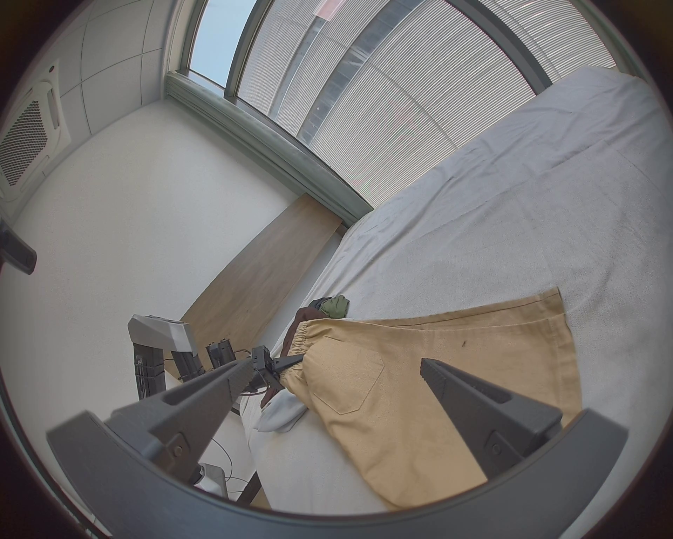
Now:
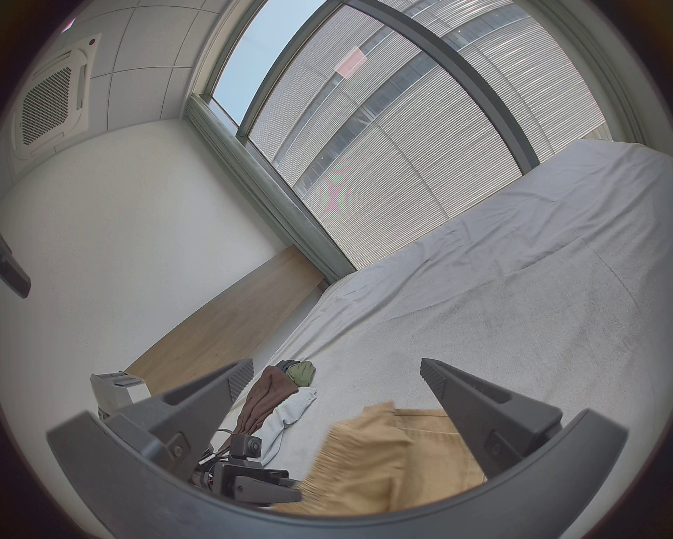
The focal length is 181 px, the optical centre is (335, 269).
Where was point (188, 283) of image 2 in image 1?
[207, 248]
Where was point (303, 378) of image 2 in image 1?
[338, 311]
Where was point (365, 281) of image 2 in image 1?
[386, 214]
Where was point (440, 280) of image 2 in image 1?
[469, 191]
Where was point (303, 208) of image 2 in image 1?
[309, 153]
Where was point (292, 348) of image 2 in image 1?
[321, 290]
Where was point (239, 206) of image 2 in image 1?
[243, 165]
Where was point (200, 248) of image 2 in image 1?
[212, 213]
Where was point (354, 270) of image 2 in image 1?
[371, 208]
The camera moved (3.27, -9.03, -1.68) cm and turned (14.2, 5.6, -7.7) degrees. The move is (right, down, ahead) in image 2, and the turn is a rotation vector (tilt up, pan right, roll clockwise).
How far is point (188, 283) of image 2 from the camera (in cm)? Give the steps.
In image 1: (207, 248)
Lens distortion: too large to triangulate
Depth by eye ≈ 92.2 cm
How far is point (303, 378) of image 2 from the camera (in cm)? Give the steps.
In image 1: (338, 311)
Lens distortion: too large to triangulate
Depth by eye ≈ 51.7 cm
